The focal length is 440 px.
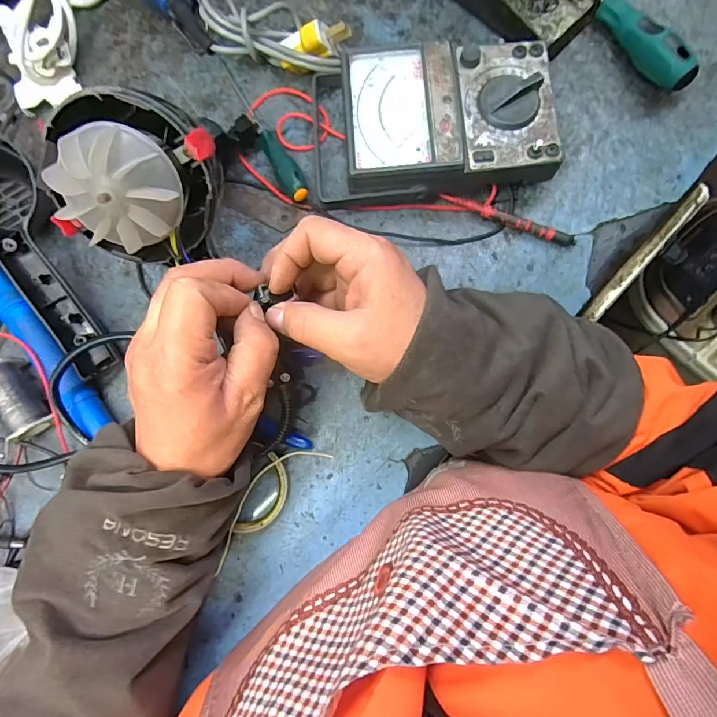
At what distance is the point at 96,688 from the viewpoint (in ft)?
0.800

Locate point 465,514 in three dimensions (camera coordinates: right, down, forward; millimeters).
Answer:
(60, 88, 247)

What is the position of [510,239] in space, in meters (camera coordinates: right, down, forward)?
(0.128, -0.100, 0.370)

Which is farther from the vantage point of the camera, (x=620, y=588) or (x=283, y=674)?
(x=283, y=674)

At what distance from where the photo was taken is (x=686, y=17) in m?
0.387

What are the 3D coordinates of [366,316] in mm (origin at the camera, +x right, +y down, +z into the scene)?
(5, -25, 255)

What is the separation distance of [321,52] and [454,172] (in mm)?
160

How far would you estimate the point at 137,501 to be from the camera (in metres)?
0.242

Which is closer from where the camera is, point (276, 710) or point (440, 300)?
point (276, 710)

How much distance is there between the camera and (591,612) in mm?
182

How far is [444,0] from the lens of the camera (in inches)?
16.01

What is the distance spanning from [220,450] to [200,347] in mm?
65

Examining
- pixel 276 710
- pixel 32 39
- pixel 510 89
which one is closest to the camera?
pixel 276 710

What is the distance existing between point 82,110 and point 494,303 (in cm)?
25.6

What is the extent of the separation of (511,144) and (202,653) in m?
0.459

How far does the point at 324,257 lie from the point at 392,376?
0.271 ft

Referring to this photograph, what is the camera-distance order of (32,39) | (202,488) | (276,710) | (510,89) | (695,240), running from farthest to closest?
(695,240)
(32,39)
(510,89)
(202,488)
(276,710)

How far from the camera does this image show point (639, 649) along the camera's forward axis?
16.3cm

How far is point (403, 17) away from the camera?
41.0 cm

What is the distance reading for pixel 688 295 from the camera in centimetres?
81.3

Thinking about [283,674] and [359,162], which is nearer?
[283,674]

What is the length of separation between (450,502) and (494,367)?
8.5cm

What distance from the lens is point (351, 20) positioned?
1.346 ft
